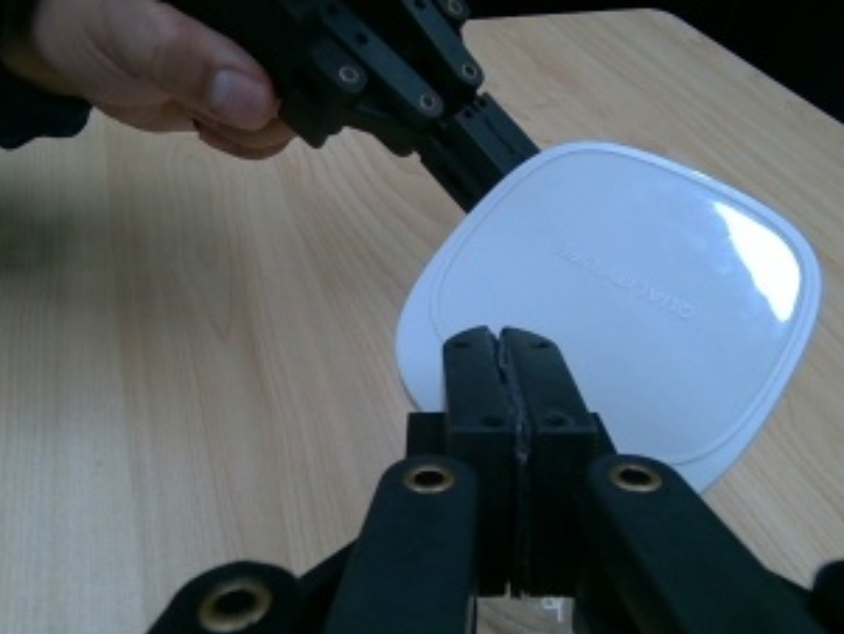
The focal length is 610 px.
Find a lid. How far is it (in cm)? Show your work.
Location: (612, 253)
Edges: (439, 253), (797, 357)
Apparent size = √((797 - 439)² + (357 - 253)²) = 373 px
True size ≈ 7.3 cm
Depth = focal length × true size / apparent size = 610 × 7.3 / 373 = 11.9 cm
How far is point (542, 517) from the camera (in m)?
0.077
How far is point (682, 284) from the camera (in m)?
0.120
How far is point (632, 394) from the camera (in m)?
0.110
